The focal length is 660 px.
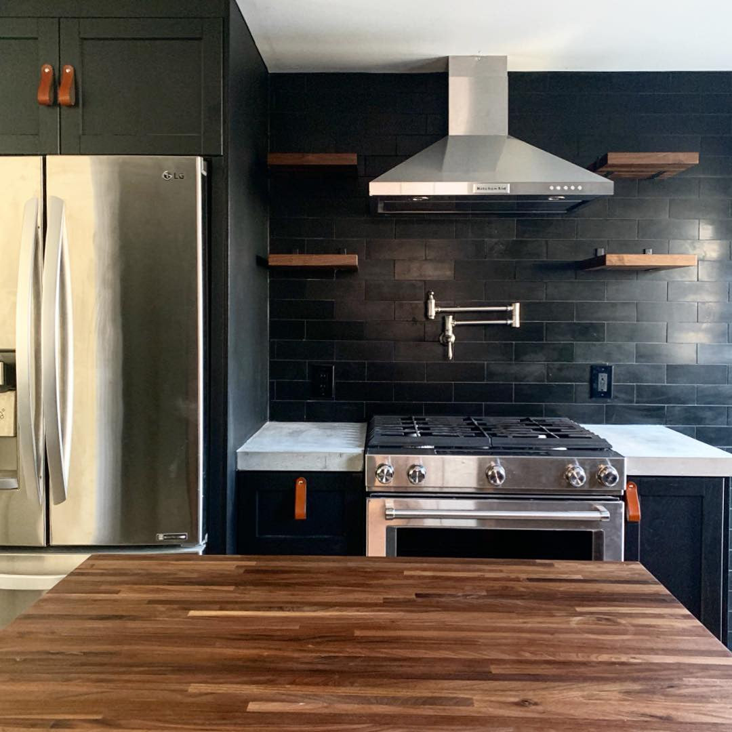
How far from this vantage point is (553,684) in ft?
2.81

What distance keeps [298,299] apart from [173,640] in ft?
7.83

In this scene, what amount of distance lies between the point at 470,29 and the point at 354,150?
0.76m

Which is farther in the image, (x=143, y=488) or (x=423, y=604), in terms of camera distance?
(x=143, y=488)

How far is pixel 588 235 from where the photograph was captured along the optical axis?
3.18 metres

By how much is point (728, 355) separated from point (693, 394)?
25cm

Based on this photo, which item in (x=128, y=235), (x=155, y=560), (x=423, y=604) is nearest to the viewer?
(x=423, y=604)

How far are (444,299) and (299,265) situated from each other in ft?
2.47

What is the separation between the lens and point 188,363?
7.43ft

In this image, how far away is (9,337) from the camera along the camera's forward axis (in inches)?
86.5

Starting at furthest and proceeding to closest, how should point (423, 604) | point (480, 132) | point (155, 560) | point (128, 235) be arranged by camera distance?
point (480, 132) > point (128, 235) > point (155, 560) > point (423, 604)

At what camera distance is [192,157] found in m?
2.25

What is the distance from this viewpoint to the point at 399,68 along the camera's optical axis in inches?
122

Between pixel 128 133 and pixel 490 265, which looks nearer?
pixel 128 133

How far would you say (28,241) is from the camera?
6.98 feet

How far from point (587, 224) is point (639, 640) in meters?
2.54

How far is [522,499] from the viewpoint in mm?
2439

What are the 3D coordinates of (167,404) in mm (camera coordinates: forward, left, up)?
(2260, 682, -131)

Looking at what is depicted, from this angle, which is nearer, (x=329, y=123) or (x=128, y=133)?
(x=128, y=133)

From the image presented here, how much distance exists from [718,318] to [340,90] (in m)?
2.12

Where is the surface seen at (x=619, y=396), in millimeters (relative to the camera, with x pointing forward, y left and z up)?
(3193, -1229, -146)

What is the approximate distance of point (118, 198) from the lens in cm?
222

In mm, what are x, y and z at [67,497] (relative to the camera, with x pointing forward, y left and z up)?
(2240, 1014, -446)
